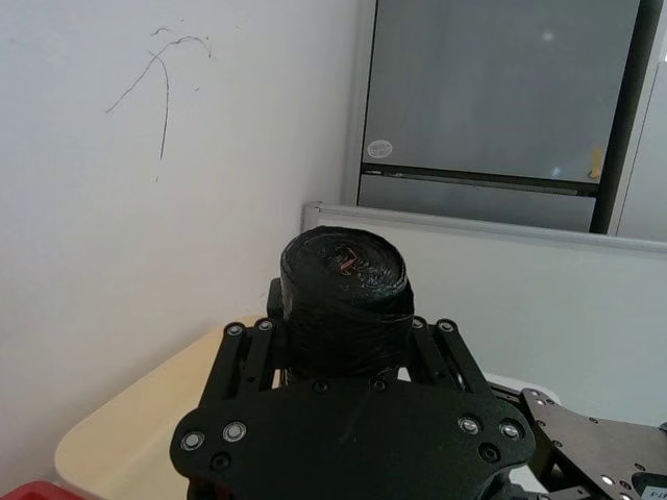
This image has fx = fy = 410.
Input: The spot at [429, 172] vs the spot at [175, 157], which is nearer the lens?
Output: The spot at [175, 157].
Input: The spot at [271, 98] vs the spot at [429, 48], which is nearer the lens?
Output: The spot at [271, 98].
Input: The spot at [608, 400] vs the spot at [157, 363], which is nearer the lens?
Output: The spot at [157, 363].
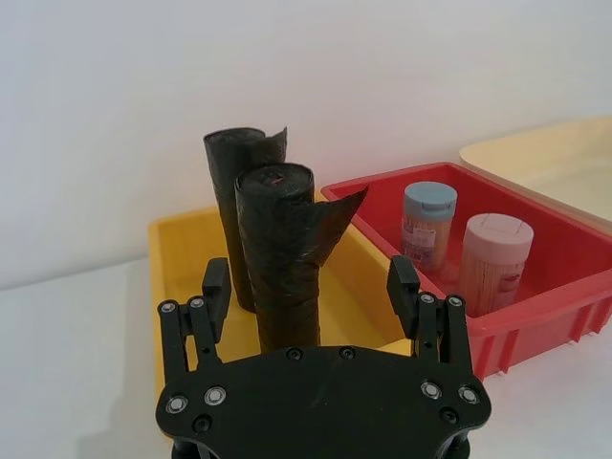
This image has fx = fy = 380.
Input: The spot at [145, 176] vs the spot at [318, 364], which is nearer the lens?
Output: The spot at [318, 364].
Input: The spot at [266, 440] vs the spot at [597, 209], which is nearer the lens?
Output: The spot at [266, 440].
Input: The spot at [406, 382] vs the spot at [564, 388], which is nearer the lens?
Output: The spot at [406, 382].
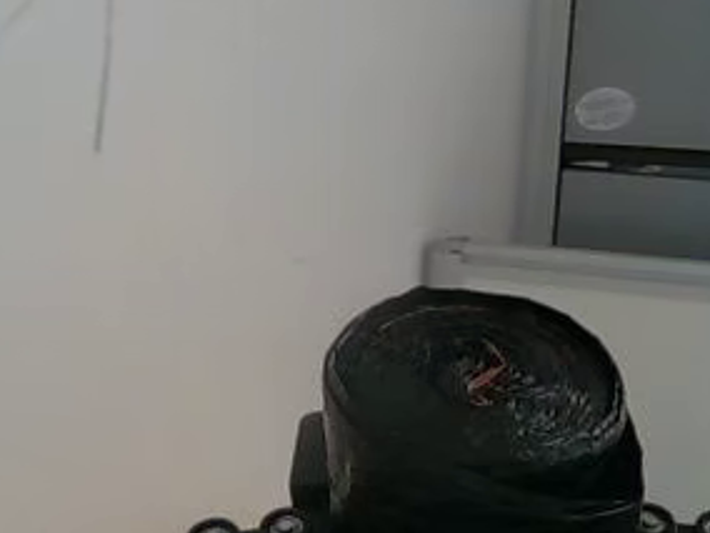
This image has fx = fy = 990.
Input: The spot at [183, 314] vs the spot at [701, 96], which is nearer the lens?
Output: The spot at [183, 314].
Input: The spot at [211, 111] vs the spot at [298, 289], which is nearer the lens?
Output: The spot at [211, 111].
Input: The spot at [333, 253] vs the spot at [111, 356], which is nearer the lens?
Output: The spot at [111, 356].
